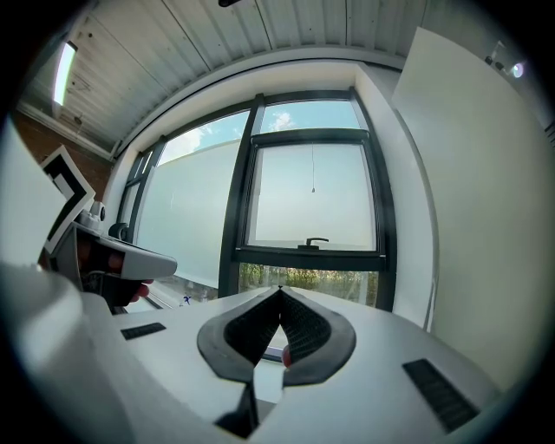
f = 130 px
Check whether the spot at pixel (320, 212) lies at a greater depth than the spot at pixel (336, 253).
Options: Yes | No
Yes
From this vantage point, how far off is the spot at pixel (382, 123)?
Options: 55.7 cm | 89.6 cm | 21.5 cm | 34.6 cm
55.7 cm
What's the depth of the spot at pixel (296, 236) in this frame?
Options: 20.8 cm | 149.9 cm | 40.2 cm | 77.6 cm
77.6 cm
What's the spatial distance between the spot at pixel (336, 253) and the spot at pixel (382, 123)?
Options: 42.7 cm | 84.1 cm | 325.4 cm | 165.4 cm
84.1 cm
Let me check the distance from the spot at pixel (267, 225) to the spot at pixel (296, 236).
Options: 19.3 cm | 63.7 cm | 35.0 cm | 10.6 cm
19.3 cm
